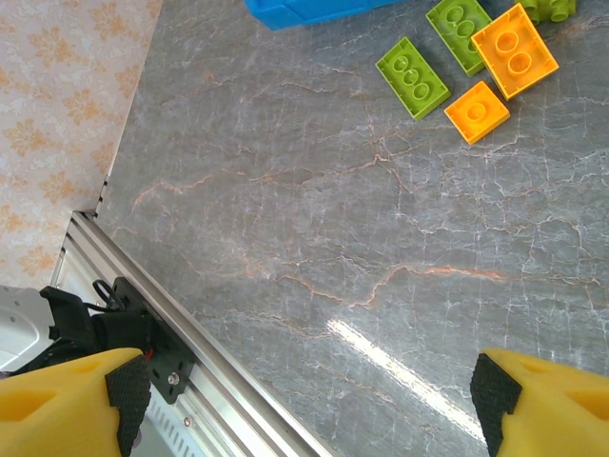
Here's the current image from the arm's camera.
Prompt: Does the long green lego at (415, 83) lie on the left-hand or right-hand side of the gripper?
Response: Right, that's it.

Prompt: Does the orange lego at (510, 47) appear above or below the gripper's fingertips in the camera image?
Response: The orange lego at (510, 47) appears above the gripper's fingertips in the camera image.

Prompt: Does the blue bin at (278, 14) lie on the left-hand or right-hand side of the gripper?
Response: Left, that's it.

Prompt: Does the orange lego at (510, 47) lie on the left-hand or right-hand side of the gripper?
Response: Right, that's it.

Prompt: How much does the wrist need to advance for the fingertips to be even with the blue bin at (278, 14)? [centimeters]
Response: The blue bin at (278, 14): 32.4cm.

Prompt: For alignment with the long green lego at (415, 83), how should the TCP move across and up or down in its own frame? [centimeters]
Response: The gripper should go 8.3cm to the right and 4.6cm up.

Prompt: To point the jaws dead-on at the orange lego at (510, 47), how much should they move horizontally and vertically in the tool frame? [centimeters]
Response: To center the orange lego at (510, 47) on the tool axis, the gripper moves 13.1cm to the right and 7.2cm up.

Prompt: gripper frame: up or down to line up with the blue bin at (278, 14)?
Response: In the tool frame, pointing straight at the blue bin at (278, 14) requires the gripper to move up.

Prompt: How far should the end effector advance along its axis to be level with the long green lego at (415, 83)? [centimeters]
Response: Approximately 23.9cm.

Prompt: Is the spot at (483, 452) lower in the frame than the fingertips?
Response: Yes.

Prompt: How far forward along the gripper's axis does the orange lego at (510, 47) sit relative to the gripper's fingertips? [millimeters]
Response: Roughly 197mm ahead of the tips.

